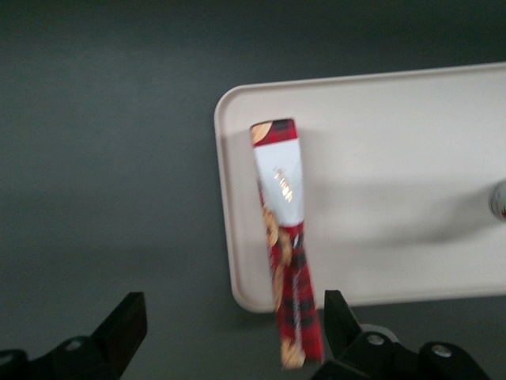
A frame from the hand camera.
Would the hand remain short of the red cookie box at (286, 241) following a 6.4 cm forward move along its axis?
yes
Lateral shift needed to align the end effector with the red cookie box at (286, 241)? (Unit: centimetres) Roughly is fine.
right 4 cm
